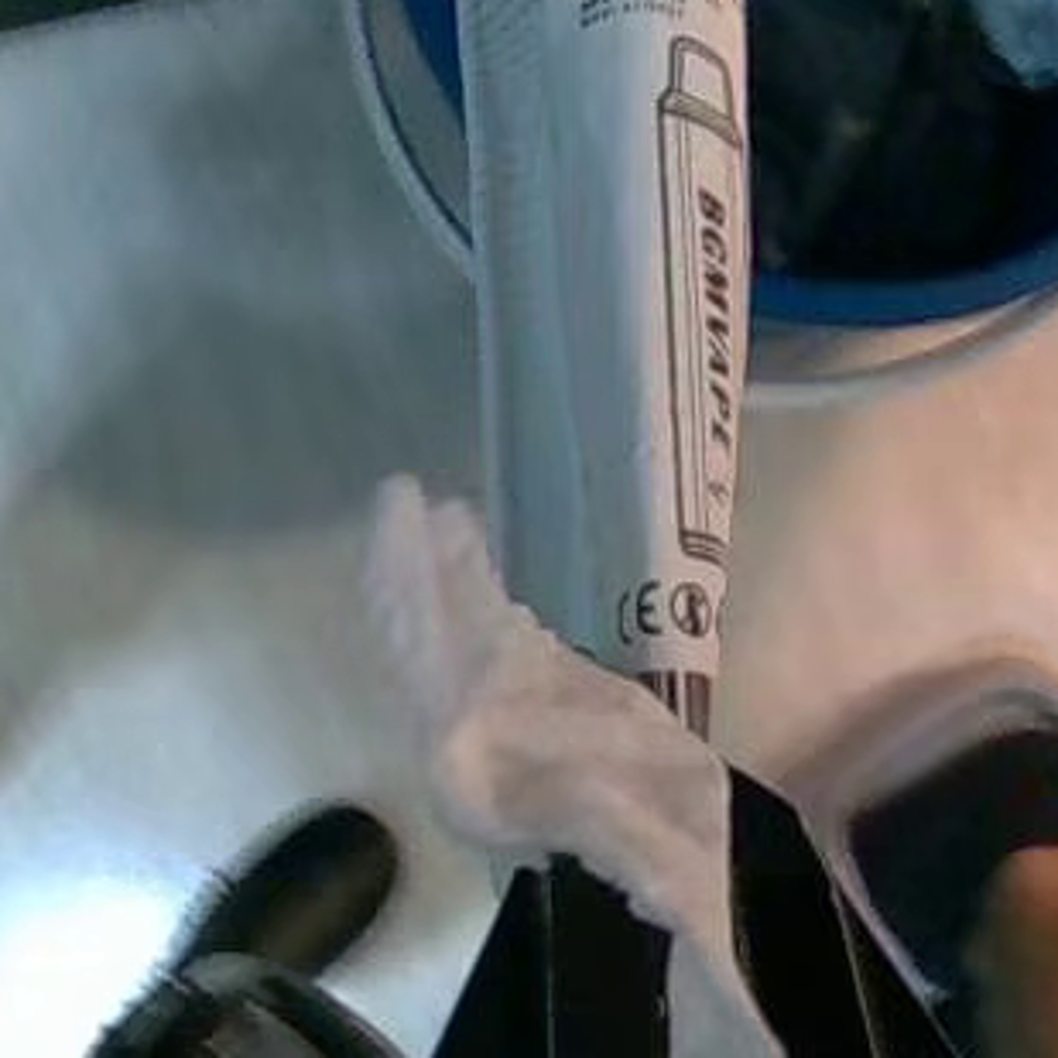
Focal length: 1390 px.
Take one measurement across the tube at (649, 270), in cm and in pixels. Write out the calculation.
Actual span: about 2.8 cm
Edge pixels: (480, 274), (747, 268)
Apparent span = sqrt((747 - 480)^2 + (274 - 268)^2) = 267 px
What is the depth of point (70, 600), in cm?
64.9
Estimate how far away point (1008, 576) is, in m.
0.68
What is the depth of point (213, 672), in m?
0.65
